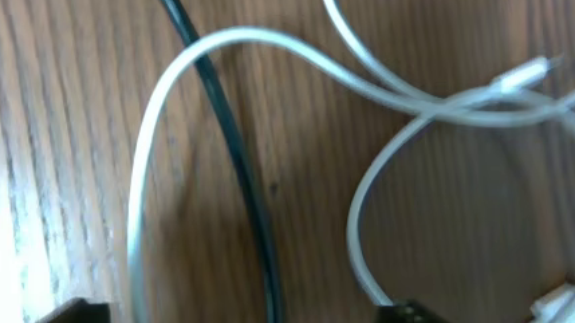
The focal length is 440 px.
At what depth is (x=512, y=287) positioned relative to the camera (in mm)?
162

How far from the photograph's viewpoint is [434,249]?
0.502 feet

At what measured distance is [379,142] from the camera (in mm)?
147

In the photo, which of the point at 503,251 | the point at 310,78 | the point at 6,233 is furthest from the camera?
the point at 503,251

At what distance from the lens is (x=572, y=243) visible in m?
0.171

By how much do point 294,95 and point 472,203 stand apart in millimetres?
74

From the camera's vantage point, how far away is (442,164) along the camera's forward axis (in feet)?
0.506

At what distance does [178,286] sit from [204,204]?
0.026m

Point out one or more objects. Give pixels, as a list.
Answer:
- white cable [133,224]
- black cable [249,195]

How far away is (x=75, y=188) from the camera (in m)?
0.119

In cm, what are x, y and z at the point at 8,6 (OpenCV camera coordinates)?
(-7.8, -4.3, 11.4)

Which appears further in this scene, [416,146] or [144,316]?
[416,146]

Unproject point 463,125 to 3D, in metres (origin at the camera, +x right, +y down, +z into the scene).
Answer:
(0.060, -0.012, 0.157)

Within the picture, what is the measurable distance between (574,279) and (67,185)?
0.181 m

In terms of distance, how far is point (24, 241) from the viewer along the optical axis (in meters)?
0.115

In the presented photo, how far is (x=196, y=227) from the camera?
0.424 feet

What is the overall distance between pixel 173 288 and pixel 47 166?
0.051 m

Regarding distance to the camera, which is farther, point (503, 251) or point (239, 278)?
point (503, 251)
